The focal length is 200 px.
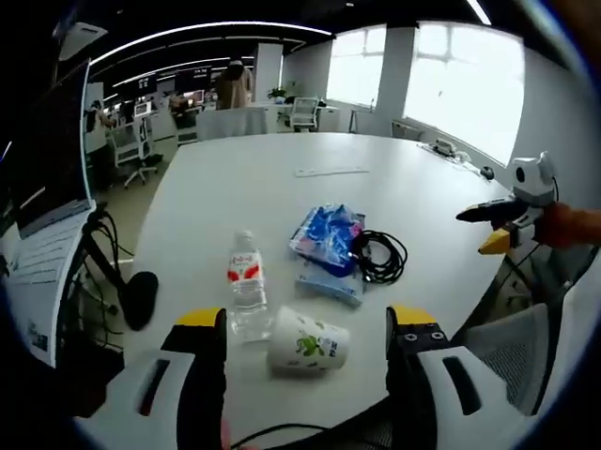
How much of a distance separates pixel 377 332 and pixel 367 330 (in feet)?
0.052

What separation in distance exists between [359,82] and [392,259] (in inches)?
158.70

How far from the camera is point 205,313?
3.50 inches

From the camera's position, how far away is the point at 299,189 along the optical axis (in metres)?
0.529

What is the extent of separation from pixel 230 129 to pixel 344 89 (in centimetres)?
358.3

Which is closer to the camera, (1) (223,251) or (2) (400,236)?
(1) (223,251)

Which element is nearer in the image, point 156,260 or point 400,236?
point 156,260

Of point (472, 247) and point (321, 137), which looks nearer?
point (472, 247)

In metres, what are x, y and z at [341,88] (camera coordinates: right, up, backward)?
(0.751, 2.918, -3.511)

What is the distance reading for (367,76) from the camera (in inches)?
111.51

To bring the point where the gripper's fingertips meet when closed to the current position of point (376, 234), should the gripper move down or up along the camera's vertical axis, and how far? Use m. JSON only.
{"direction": "up", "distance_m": 0.029}

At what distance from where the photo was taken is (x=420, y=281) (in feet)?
1.011

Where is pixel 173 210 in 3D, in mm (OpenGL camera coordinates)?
(-329, 33, -411)

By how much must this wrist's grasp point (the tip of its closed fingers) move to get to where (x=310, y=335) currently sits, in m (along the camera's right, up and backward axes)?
(0.006, -0.062, -0.053)

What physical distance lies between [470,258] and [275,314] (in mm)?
465

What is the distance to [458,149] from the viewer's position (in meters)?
1.866

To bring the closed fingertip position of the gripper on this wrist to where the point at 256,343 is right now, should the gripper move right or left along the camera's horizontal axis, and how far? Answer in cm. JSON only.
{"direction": "left", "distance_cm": 6.0}

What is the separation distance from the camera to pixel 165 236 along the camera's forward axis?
338 millimetres

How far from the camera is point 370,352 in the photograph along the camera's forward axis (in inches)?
8.30

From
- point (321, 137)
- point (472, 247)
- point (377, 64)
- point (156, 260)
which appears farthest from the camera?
point (377, 64)

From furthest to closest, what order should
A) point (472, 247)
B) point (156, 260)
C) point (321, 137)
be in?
1. point (321, 137)
2. point (472, 247)
3. point (156, 260)

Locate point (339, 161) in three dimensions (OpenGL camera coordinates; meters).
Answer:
(0.129, 0.243, -0.741)

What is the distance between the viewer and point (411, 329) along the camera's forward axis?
0.066 metres

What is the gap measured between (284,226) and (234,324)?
0.223 m

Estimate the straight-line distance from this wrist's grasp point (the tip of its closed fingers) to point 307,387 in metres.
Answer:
0.147

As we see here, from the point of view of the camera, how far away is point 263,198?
48.3cm

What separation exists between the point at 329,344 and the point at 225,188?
466 millimetres
